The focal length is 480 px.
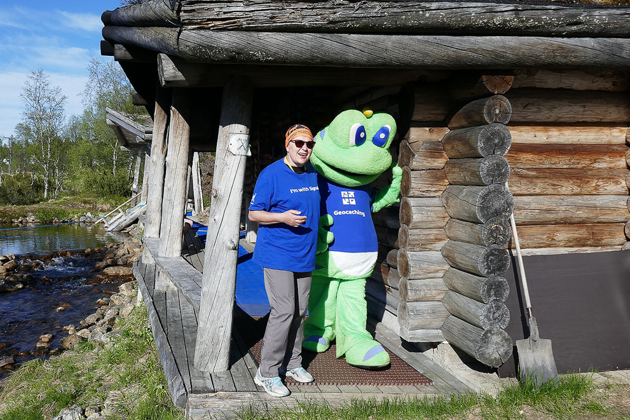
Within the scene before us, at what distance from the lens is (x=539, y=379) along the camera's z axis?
3920 mm

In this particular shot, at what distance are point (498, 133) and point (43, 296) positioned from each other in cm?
1214

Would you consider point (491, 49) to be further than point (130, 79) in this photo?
No

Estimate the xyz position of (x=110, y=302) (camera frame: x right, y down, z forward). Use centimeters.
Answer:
(-476, 214, 1090)

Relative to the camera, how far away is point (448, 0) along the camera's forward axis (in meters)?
3.32

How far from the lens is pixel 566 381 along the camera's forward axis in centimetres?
397

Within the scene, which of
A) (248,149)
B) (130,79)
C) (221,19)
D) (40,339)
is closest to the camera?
(221,19)

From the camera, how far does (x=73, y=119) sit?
153 ft

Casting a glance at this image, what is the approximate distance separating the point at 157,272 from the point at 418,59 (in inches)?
200

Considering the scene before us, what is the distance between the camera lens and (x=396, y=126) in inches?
163

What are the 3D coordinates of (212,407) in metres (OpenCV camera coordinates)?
(-0.71, 1.37, 3.31)

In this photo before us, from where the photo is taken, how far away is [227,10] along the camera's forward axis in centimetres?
293

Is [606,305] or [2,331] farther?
[2,331]

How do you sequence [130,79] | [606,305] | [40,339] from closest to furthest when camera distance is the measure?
1. [606,305]
2. [130,79]
3. [40,339]

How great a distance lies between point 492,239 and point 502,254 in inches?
5.1

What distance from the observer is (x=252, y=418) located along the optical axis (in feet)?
10.8

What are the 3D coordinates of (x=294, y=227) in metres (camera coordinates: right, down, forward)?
(-0.16, 0.13, 3.51)

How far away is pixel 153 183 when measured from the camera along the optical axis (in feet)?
24.7

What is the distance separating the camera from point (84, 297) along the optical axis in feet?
38.9

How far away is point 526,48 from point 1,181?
3710cm

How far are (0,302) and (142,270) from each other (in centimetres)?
641

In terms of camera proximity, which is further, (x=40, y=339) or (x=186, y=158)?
(x=40, y=339)

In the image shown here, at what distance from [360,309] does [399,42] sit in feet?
6.91
